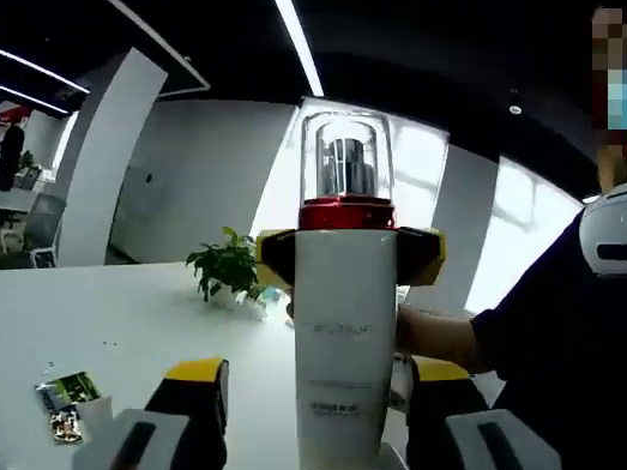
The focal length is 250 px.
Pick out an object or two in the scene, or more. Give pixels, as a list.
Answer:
- desk (76, 318)
- white bottle (345, 355)

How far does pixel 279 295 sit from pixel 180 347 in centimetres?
96.2

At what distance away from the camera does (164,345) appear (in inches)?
24.04

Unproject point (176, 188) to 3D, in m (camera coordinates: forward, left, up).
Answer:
(2.844, 1.734, 0.600)

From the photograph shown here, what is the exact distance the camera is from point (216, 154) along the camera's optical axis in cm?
281.2

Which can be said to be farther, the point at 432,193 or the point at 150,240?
the point at 150,240

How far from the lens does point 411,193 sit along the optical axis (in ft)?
8.080

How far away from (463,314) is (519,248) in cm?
104.1

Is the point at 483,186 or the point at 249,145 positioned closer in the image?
the point at 483,186

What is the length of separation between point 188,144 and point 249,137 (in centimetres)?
89.4

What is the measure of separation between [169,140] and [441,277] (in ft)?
12.428

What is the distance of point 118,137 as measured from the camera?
80.79 inches

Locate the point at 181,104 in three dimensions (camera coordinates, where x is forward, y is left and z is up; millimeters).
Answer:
(2998, 1940, 1930)

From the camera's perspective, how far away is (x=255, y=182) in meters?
2.709

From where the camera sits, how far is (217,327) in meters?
0.872

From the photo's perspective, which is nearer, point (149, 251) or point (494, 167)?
point (494, 167)

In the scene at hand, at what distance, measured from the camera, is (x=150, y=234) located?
112.29 inches

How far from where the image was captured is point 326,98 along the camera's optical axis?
2.667 metres
